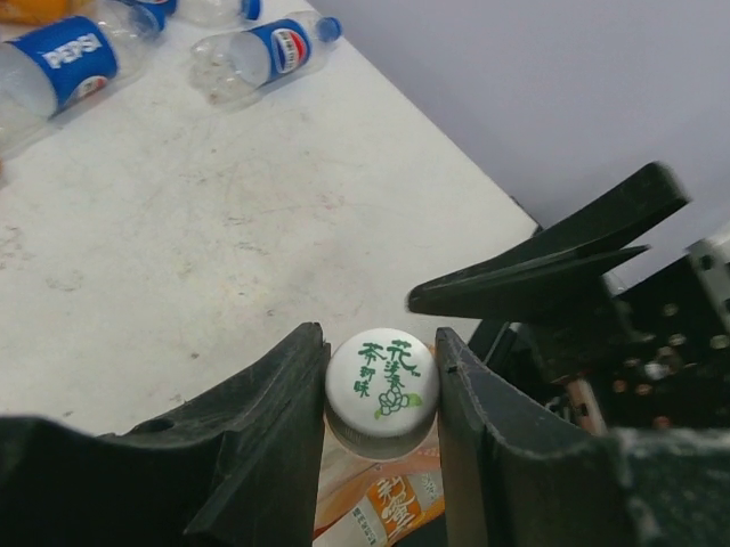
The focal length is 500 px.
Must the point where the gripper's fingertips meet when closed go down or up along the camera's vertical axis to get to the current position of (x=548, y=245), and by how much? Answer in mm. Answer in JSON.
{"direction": "up", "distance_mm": 31}

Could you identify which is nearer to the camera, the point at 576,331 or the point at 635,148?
the point at 576,331

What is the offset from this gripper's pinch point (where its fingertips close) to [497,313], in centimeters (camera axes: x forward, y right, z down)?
(8.4, 5.9, 0.1)

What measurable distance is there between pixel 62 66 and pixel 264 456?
45.9cm

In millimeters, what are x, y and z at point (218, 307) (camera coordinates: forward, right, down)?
(440, -127, 30)

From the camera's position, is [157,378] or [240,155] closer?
[157,378]

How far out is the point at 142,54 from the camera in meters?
0.532

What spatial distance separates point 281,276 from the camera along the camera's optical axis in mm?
482

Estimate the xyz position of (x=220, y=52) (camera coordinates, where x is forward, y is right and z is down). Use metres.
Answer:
(0.566, -0.161, -0.248)

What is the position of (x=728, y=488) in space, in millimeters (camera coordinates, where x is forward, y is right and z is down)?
(29, 23, 14)

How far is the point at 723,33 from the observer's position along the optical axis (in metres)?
0.524

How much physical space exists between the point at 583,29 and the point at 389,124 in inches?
10.58

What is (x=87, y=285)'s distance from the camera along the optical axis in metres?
0.400

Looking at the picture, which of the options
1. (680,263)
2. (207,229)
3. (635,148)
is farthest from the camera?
(635,148)

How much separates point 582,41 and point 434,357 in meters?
0.625

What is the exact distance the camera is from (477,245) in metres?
0.638

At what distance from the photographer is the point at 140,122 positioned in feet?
1.617

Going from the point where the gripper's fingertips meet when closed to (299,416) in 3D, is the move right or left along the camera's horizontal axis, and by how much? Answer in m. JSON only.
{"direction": "left", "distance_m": 0.018}

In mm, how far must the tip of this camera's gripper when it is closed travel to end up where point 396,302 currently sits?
384

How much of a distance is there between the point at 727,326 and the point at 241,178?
17.47 inches

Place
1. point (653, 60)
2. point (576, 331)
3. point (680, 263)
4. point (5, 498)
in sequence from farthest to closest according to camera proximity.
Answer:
point (653, 60), point (576, 331), point (680, 263), point (5, 498)

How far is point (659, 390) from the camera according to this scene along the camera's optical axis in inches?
7.54

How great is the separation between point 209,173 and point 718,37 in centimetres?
57.7

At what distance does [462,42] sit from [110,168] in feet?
1.600

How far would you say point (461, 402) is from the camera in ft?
0.291

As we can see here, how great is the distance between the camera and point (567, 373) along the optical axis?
226 millimetres
